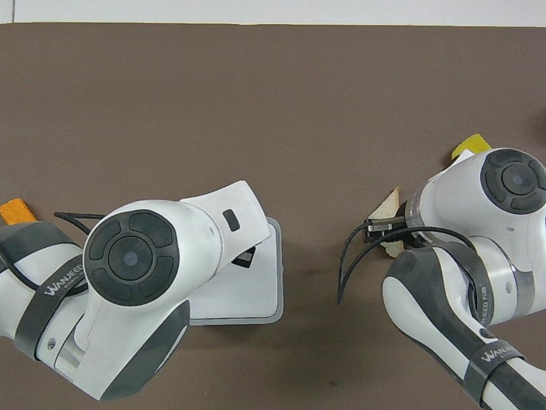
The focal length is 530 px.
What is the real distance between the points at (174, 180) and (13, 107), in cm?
29.6
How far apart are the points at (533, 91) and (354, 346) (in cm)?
52.1
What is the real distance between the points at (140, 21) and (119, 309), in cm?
67.2
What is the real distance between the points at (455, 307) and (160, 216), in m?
0.302
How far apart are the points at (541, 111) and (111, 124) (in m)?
0.715
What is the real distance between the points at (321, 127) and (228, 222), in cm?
43.7
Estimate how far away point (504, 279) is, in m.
0.527
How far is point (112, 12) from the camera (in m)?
0.905
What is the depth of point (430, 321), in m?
0.513
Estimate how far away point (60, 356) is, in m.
0.426
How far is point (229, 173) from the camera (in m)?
0.873
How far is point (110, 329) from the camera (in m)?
0.400
